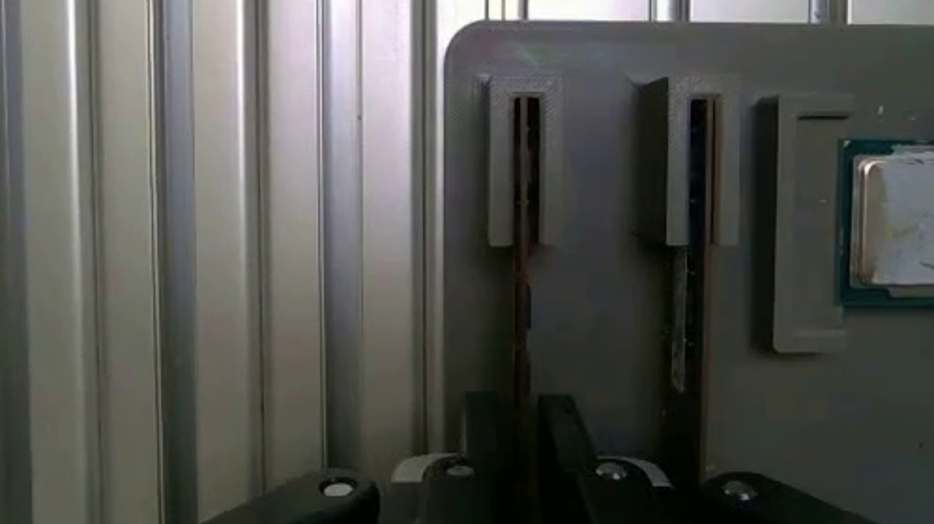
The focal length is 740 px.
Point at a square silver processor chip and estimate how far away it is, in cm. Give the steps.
Location: (921, 201)
Edges: (920, 290), (924, 147)
Apparent size = √((924 - 920)² + (290 - 147)²) = 143 px
True size ≈ 3.1 cm
Depth = focal length · true size / apparent size = 740 · 3.1 / 143 = 16.0 cm
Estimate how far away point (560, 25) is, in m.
0.170
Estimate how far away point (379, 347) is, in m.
0.177
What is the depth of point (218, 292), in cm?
17.6
